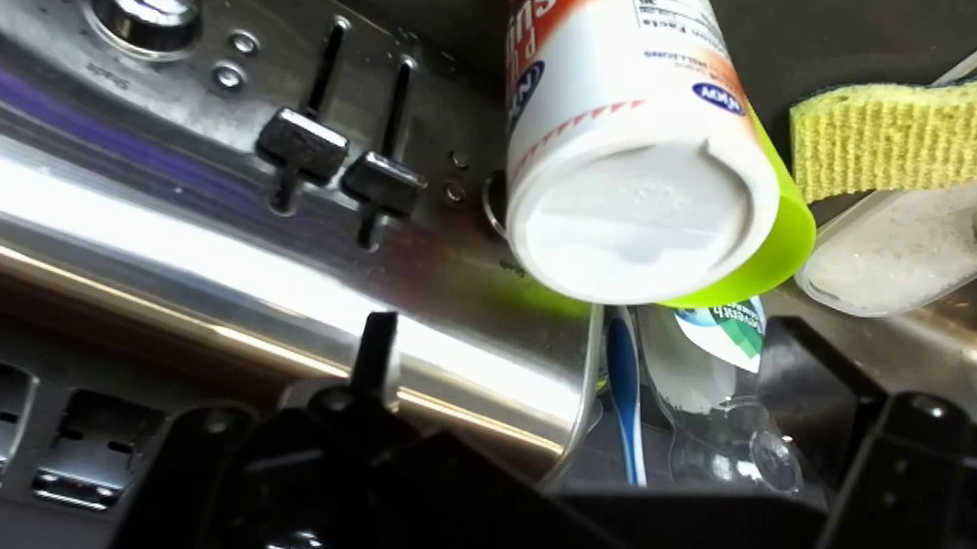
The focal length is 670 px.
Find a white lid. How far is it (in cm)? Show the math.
Pixel: (638, 220)
Edge pixels: (507, 223), (773, 219)
Span in pixels = sqrt((773 - 507)^2 + (223 - 219)^2) = 266 px
True span ≈ 7.7 cm
Depth = focal length * true span / span in pixels = 670 * 7.7 / 266 = 19.4 cm
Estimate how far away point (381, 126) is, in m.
0.280
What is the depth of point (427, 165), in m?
0.284
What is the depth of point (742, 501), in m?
0.096
